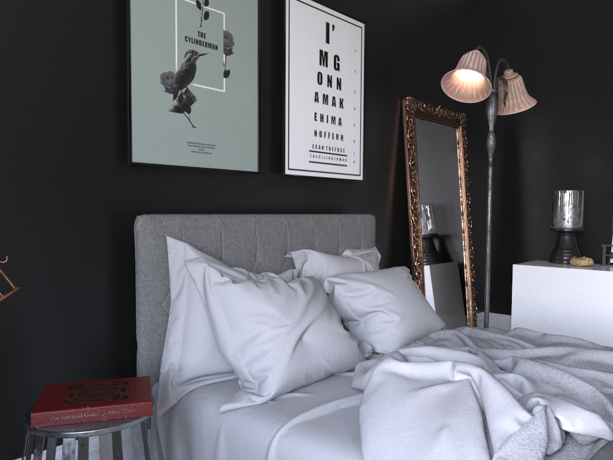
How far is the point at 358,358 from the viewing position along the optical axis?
2.40 m

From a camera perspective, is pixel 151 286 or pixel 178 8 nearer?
pixel 151 286

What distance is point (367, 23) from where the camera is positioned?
12.1 ft

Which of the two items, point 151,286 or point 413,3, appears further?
point 413,3

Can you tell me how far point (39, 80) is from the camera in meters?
2.11

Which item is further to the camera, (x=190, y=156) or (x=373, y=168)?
(x=373, y=168)

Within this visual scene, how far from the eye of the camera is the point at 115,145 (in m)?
2.36

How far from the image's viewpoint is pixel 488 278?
147 inches

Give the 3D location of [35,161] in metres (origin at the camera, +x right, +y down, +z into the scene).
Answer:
(-1.08, -0.32, 2.11)

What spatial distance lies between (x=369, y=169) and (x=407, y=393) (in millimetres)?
2306

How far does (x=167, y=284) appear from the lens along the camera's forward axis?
239cm

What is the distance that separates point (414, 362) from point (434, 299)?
2473 mm

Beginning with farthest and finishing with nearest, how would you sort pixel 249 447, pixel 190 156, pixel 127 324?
pixel 190 156 → pixel 127 324 → pixel 249 447

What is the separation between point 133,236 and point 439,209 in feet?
8.86

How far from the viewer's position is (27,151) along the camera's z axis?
6.87 feet

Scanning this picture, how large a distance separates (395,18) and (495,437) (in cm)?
333

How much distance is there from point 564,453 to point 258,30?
2436 millimetres

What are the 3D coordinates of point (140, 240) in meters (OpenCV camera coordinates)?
(-0.72, 0.00, 2.32)

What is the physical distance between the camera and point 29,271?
2.12 metres

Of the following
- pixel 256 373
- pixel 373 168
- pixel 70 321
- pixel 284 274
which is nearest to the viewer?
pixel 256 373

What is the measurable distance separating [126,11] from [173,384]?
162cm

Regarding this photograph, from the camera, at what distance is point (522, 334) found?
8.95ft

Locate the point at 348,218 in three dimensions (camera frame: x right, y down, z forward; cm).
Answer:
(27, -14, 338)
